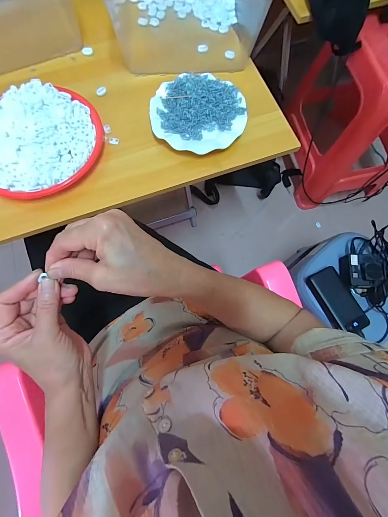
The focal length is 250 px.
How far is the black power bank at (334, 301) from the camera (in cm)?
61.3
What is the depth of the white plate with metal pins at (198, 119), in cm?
50.4
